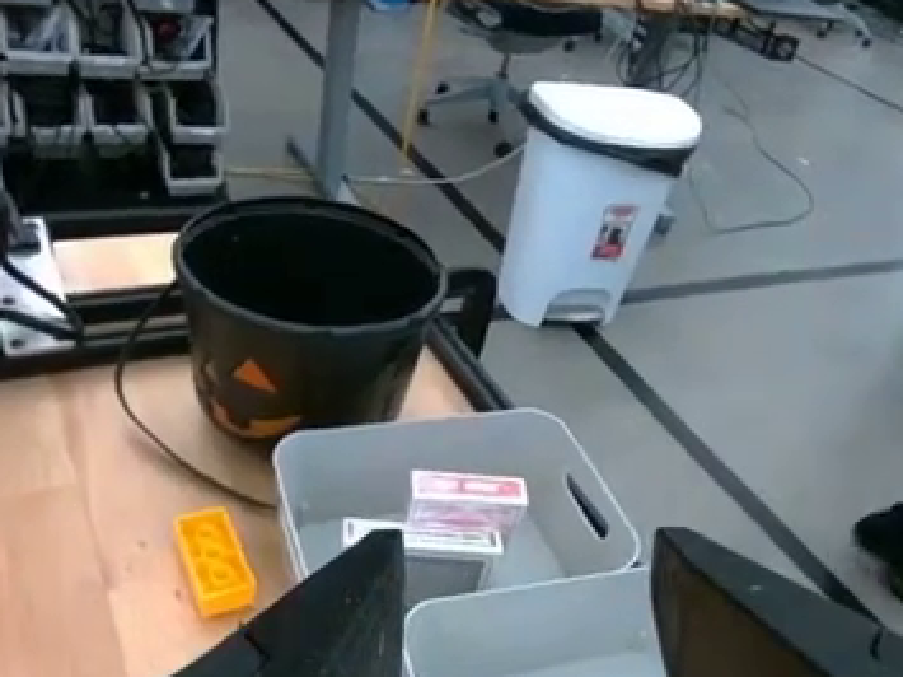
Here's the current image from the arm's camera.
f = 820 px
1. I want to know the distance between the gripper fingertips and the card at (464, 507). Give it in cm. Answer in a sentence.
It measures 35.4 centimeters.
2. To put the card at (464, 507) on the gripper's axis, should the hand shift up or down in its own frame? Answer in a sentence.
It's down.
